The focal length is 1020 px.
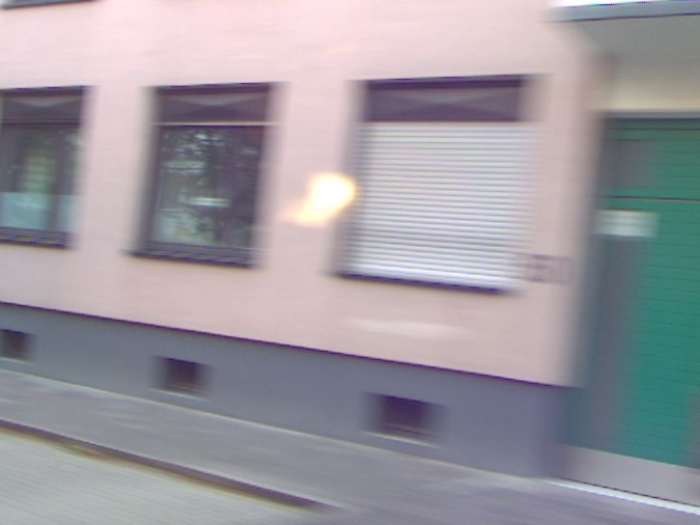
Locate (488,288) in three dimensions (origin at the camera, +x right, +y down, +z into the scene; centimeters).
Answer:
(129, 23, 939)

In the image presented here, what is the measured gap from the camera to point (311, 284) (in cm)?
1082

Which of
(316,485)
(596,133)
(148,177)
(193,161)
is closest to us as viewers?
(316,485)

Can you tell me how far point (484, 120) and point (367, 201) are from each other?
5.07ft

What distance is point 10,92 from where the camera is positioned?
579 inches

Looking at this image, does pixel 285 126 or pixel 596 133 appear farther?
pixel 285 126

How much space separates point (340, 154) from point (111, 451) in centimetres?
372

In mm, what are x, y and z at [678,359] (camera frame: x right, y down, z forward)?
(2824, 791, 8492)

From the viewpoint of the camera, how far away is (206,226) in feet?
45.1

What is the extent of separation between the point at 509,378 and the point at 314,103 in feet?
12.1

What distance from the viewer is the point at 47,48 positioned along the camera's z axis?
557 inches

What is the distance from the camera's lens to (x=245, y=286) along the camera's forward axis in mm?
11423

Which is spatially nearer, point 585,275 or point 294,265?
point 585,275

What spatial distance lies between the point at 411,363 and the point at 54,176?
6.33m

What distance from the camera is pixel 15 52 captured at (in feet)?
47.8

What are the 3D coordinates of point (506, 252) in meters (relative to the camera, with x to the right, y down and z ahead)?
(1.47, -0.09, 9.54)

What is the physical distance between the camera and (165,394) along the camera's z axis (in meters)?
12.1

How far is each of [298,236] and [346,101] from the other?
56.4 inches

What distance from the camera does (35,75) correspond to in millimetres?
14225

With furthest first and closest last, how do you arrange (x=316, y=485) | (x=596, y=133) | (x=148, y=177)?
(x=148, y=177), (x=596, y=133), (x=316, y=485)

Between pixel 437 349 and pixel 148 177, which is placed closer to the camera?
pixel 437 349

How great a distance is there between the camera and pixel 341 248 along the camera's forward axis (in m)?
10.8

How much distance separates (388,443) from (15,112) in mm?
7603
